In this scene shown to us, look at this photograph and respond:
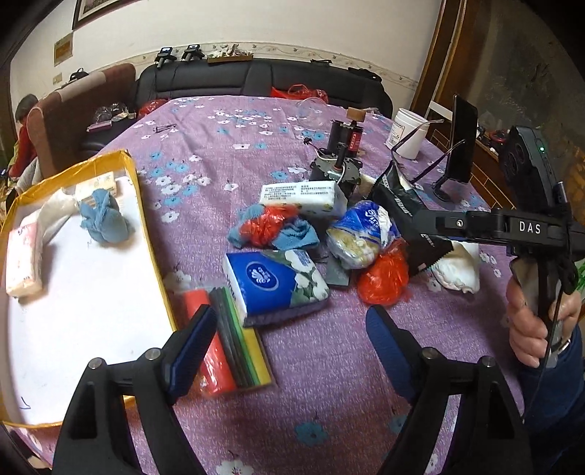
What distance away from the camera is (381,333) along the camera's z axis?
9.3cm

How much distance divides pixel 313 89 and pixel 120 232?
1.51 metres

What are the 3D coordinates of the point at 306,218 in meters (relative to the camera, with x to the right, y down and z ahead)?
(0.014, -0.025, 0.204)

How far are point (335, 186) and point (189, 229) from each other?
0.504ft

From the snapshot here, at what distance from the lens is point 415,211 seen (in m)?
0.19

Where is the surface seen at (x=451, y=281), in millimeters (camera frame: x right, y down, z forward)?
(188, 42, 213)

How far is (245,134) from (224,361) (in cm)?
40.0

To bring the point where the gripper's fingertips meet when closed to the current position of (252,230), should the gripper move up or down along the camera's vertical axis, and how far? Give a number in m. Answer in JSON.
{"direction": "up", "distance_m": 0.049}

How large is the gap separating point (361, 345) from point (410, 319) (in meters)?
0.06

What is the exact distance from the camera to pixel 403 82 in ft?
4.46

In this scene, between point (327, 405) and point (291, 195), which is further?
point (291, 195)

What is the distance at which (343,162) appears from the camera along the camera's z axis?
0.782 feet

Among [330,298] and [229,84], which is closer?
[330,298]

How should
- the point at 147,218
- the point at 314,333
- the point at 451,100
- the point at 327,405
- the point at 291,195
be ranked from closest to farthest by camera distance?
the point at 327,405
the point at 314,333
the point at 291,195
the point at 147,218
the point at 451,100

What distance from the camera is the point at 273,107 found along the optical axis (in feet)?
1.80

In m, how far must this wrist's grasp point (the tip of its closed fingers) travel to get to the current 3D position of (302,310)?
0.04

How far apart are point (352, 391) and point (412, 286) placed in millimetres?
134

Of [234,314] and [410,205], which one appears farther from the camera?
[410,205]

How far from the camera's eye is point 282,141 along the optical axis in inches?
14.99

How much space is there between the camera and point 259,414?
12.2 centimetres

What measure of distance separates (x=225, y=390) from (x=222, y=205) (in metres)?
0.20

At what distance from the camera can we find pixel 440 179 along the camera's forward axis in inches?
14.60

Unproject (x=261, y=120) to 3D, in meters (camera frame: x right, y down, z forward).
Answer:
(-0.070, -0.289, 0.459)

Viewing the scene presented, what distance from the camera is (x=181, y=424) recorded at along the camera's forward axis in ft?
0.34

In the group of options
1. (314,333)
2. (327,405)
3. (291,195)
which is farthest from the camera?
(291,195)

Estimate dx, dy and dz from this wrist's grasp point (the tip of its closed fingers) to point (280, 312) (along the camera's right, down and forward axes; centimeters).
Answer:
(-0.7, 1.2, 2.3)

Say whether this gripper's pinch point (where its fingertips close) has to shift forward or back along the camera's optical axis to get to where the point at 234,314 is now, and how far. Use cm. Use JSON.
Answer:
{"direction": "forward", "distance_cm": 2.5}
